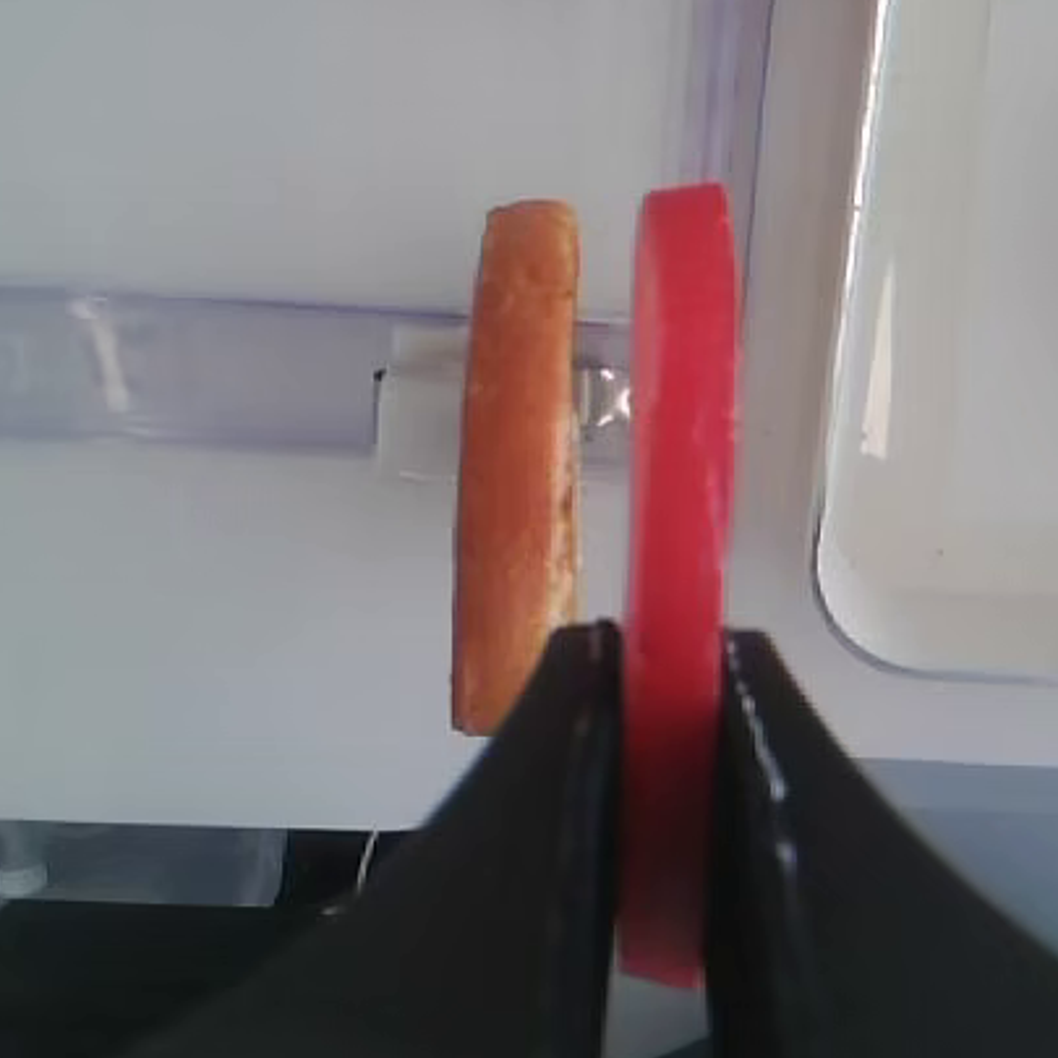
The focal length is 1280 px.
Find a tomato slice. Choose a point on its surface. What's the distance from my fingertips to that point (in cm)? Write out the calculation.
Where the fingertips would meet: pixel (664, 681), depth ≈ 12.1 cm
Tomato slice: pixel (688, 259), depth ≈ 10.2 cm
Forward = object depth - fingertip depth = 10.2 - 12.1 = -1.9 cm
Right of the fingertips ≈ 0.2 cm
Down from the fingertips ≈ -3.8 cm
Total distance = √(forward² + right² + down²) = √((-1.9)² + 0.2² + (-3.8)²) = 4.3 cm
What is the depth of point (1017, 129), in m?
0.275
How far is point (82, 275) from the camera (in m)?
0.268
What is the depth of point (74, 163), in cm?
26.3
